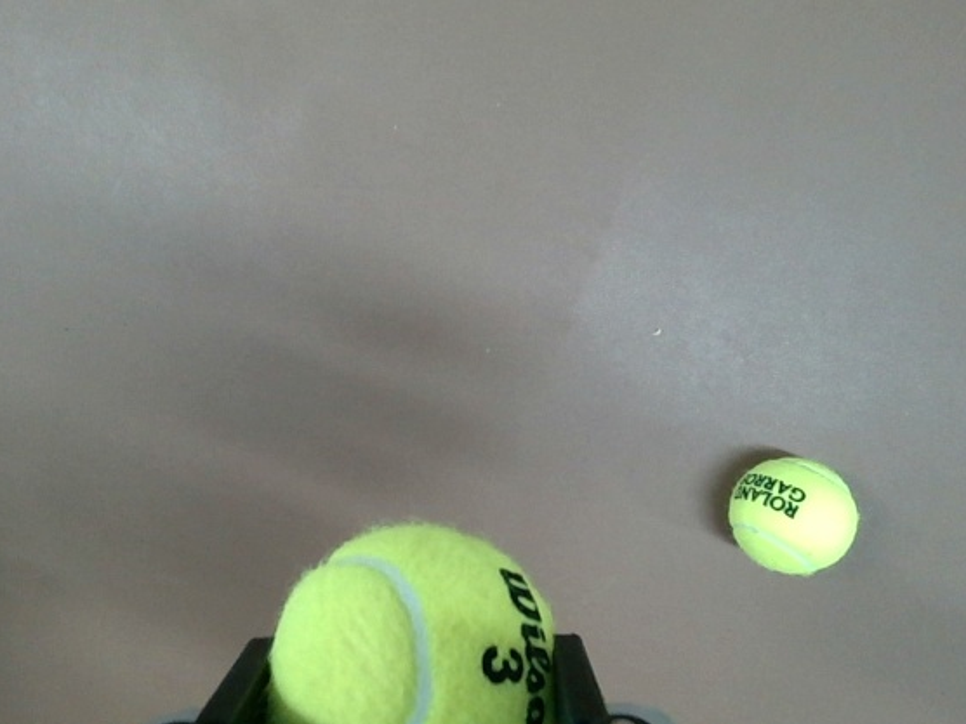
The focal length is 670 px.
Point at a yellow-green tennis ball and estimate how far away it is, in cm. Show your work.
Location: (793, 511)
Edges: (793, 457), (793, 573)
Size in pixels = 573 - 457 = 116 px
Physical size ~ 6.6 cm
Distance = focal length * physical size / size in pixels = 670 * 6.6 / 116 = 38.1 cm
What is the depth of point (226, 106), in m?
0.441
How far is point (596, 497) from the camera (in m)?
0.443
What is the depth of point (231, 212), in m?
0.451
